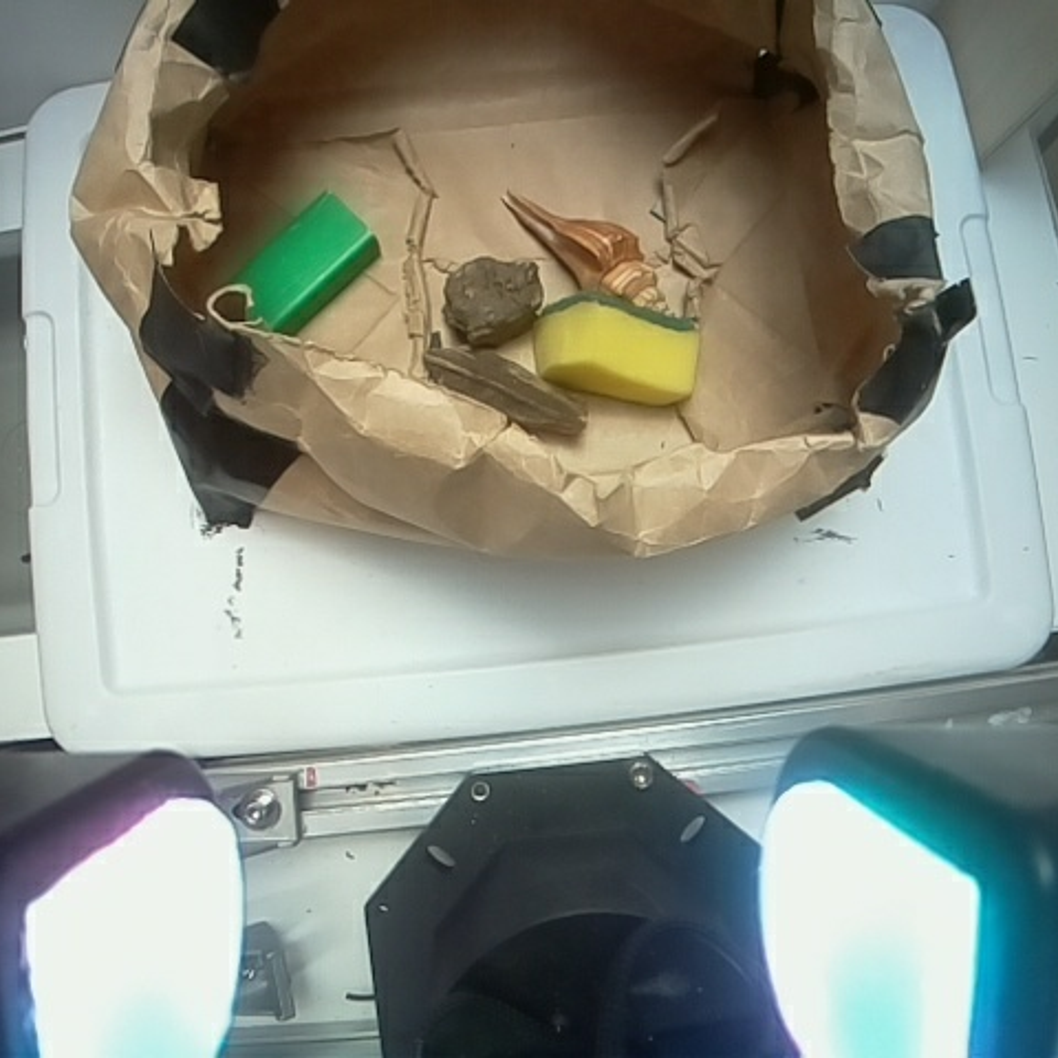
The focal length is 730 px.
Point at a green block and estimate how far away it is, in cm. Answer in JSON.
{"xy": [309, 261], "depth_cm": 28.4}
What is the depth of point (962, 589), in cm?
28.4
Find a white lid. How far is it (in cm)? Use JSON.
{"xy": [532, 620], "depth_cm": 28.8}
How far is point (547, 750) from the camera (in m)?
0.28
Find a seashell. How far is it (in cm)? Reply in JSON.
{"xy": [583, 239], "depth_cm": 27.4}
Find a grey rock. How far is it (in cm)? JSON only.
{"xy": [490, 298], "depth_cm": 27.5}
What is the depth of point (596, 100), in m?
0.30
